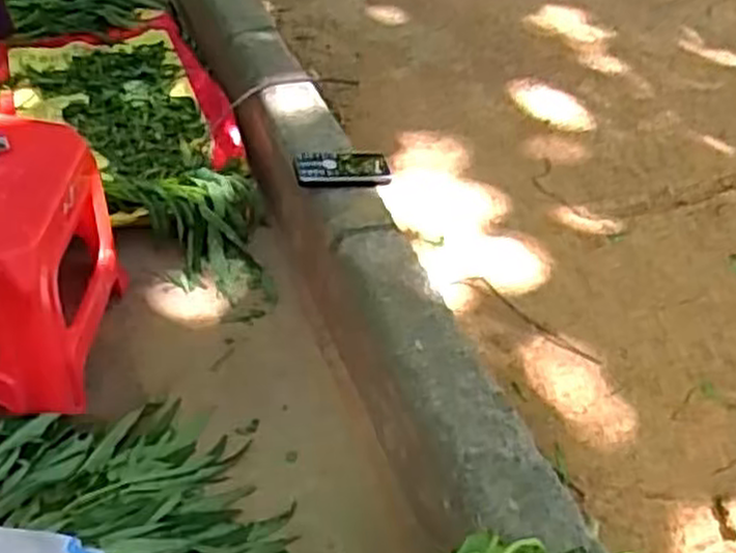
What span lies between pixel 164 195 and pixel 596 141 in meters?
0.69

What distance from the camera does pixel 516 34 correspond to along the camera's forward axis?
5.143ft

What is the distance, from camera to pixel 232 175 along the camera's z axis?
1.10m

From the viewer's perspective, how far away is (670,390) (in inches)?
37.60

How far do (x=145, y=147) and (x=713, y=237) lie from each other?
826 millimetres

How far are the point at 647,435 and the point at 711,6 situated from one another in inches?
47.73

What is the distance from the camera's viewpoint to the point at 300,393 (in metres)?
0.94

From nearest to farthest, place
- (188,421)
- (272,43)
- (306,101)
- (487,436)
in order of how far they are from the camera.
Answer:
(487,436) < (188,421) < (306,101) < (272,43)

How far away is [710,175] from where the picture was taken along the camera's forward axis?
129.1 centimetres

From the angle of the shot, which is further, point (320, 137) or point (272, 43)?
point (272, 43)

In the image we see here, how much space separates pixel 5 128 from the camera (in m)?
0.81

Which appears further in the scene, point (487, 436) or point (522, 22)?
point (522, 22)

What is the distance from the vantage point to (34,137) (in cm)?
81.6

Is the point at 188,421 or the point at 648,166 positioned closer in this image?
the point at 188,421

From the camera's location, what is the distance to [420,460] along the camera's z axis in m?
0.80

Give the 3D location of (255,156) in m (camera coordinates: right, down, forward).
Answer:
(-0.162, -0.172, 1.140)

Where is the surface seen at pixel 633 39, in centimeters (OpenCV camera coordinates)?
(50.8, -45.6, 161.7)

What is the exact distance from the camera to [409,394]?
0.82 metres

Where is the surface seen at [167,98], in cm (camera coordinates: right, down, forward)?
(-32.4, -28.8, 127.0)

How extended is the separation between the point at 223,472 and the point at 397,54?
0.86 metres

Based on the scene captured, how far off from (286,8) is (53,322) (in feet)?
2.84

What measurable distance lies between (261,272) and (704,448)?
1.840 ft

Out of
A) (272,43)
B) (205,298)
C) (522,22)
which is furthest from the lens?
(522,22)
